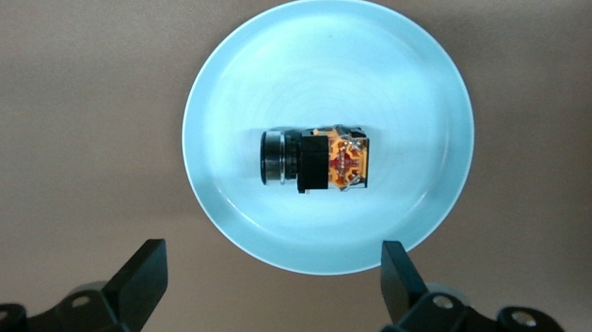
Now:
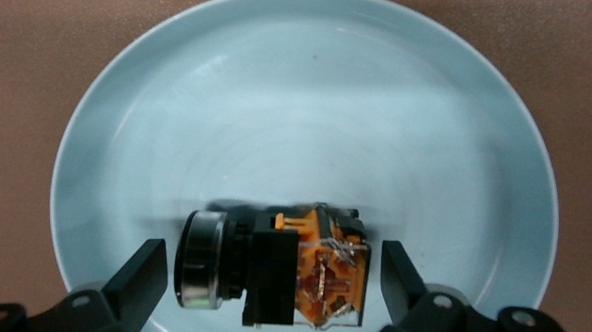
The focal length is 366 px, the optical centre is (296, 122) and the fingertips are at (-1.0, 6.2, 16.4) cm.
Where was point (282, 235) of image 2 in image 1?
[318, 137]
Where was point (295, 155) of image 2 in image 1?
[321, 95]
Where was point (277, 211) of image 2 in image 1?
[313, 129]
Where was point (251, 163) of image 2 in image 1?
[295, 102]
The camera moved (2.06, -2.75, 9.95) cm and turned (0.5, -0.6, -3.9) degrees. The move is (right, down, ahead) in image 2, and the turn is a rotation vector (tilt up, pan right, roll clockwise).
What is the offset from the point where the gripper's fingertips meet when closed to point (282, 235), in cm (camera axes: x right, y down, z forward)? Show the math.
Match in image 1: (318, 137)
Lens distortion: small
Without the rotation = (318, 137) rotated by (-0.5, 0.6, 3.9) degrees = (321, 142)
Shift in y = 142 - 235 = -93 px
Pixels from centre = 142 - 122 = 20 px
Depth = (focal length * move down - pixels from centre * move ahead) / shift = (366 * (-2.75) - 20 * 9.95) / (-93) = (-1006.5 - 199) / (-93) = -1205.5 / (-93) = 13.0 cm
Right of the camera = (x - centre x) * depth / focal length = (282 - 296) * 13.0 / 366 = -0.5 cm
Down from the camera = (y - centre y) * depth / focal length = (235 - 122) * 13.0 / 366 = 4.0 cm
From the fingertips = (right, down, depth) - fingertips = (-0.5, 4.0, 13.0) - (-1.0, 6.2, 16.4) = (0.5, -2.2, -3.4) cm
Would the fingertips close on that exact spot? no
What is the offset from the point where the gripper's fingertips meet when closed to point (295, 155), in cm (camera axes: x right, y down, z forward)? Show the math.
Match in image 1: (321, 95)
Lens distortion: small
Without the rotation = (321, 95) rotated by (-0.5, 0.6, 3.9) degrees = (327, 100)
Shift in y = 100 - 155 = -55 px
Pixels from centre = 100 - 122 = -22 px
Depth = (focal length * move down - pixels from centre * move ahead) / shift = (366 * (-2.75) - (-22) * 9.95) / (-55) = (-1006.5 - (-218.9)) / (-55) = -787.6 / (-55) = 14.3 cm
Right of the camera = (x - centre x) * depth / focal length = (295 - 296) * 14.3 / 366 = 0.0 cm
Down from the camera = (y - centre y) * depth / focal length = (155 - 122) * 14.3 / 366 = 1.3 cm
From the fingertips = (right, down, depth) - fingertips = (0.0, 1.3, 14.3) - (-1.0, 6.2, 16.4) = (1.0, -4.9, -2.1) cm
Would the fingertips close on that exact spot? no
